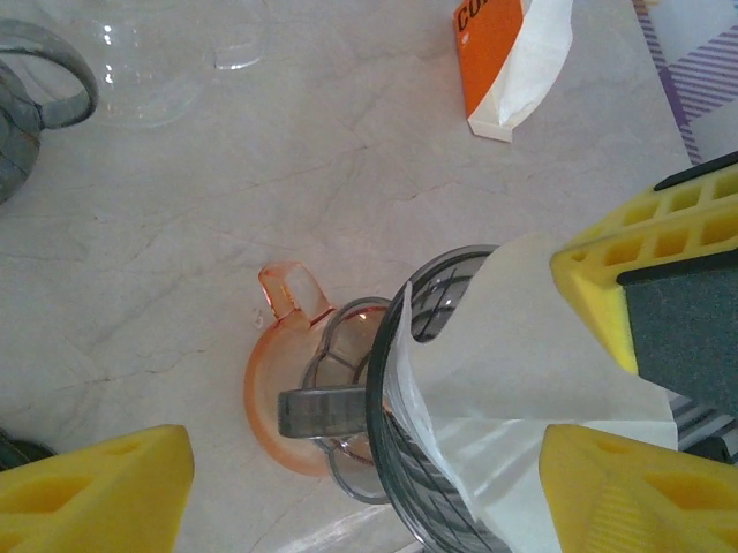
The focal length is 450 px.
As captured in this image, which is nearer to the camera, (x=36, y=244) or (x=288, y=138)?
(x=36, y=244)

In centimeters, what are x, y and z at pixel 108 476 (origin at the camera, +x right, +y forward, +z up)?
(-3.9, 6.8, -3.0)

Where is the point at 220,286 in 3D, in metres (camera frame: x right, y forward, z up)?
(-0.087, 0.279, -0.005)

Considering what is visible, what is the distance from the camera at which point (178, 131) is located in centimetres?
28.9

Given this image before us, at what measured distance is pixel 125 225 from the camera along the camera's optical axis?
10.33 inches

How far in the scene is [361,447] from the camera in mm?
200

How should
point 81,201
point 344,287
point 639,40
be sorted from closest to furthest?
point 81,201
point 344,287
point 639,40

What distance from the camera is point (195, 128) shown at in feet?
0.968

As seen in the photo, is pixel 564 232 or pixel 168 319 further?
pixel 564 232

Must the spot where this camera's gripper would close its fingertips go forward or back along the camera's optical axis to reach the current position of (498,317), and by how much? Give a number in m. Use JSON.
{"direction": "forward", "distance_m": 0.064}

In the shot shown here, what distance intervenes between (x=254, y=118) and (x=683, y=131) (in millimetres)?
595

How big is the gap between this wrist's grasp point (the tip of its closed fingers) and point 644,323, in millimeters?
76

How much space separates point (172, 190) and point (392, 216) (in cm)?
15.7

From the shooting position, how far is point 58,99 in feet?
0.858

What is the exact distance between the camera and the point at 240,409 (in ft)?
0.877

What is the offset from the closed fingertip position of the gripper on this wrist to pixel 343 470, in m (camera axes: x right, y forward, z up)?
(-0.009, 0.103, -0.049)

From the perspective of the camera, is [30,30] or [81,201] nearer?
[30,30]

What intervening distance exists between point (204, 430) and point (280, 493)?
59 millimetres

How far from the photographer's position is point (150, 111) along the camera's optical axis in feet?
0.932

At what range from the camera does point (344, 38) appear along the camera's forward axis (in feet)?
1.208

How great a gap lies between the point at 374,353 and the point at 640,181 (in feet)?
1.666

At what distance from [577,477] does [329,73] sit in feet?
1.125

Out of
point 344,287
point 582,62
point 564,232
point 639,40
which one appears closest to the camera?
point 344,287

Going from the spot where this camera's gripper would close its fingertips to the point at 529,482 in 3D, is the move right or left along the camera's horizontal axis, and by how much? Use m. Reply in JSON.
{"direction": "right", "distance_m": 0.052}

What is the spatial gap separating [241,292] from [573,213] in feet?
1.105

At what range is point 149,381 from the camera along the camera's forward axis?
249 millimetres

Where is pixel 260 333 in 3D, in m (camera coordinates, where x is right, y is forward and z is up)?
(-0.064, 0.283, -0.035)
